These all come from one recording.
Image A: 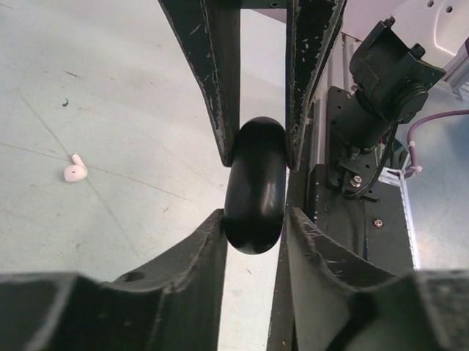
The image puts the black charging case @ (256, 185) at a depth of 12.6 cm.
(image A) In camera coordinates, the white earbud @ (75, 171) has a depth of 29.2 cm.
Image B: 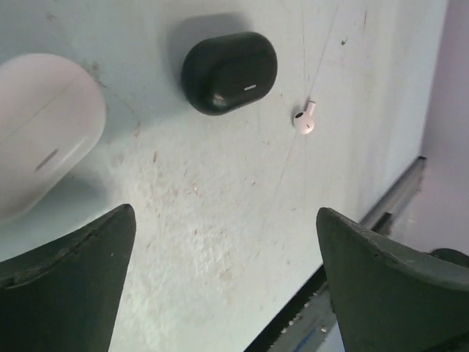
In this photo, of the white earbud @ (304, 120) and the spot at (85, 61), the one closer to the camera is the spot at (85, 61).
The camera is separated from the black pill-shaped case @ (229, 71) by 16.2 cm.
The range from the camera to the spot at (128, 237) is 14.2 cm.
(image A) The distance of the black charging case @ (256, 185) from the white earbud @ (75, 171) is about 22.4 cm.
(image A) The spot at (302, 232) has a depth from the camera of 11.1 cm.
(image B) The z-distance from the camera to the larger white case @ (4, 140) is 9.6 cm.
